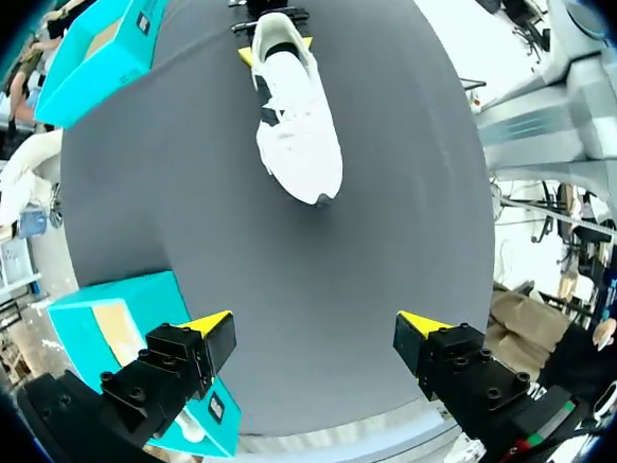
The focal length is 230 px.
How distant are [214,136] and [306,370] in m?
0.446

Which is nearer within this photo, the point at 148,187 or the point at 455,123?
the point at 148,187

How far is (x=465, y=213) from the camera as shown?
0.369m

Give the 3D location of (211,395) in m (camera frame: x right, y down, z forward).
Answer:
(-0.179, 0.296, 0.296)

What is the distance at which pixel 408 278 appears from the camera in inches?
14.55

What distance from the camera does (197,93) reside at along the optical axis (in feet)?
0.971

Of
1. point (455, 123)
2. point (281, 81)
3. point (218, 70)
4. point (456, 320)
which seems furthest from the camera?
point (456, 320)

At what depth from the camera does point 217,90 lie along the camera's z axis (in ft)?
0.983

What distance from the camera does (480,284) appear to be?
0.396 m

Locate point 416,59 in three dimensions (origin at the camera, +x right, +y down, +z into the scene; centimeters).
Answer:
(22.0, -35.9, 32.4)

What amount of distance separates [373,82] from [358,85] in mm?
32

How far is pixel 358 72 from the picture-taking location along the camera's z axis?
31.8cm

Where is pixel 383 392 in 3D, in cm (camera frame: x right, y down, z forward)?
(17.1, 37.7, 40.3)

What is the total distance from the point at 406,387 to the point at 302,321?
339 mm

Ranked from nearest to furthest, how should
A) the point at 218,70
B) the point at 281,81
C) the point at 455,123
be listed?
the point at 281,81
the point at 218,70
the point at 455,123

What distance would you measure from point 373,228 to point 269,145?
0.204m

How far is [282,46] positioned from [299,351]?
0.519 m

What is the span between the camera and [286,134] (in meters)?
0.253

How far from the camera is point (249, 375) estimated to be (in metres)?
0.362

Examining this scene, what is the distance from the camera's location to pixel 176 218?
1.043 feet

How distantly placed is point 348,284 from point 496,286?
117.7cm

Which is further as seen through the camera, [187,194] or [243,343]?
[243,343]

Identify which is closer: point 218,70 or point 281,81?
point 281,81
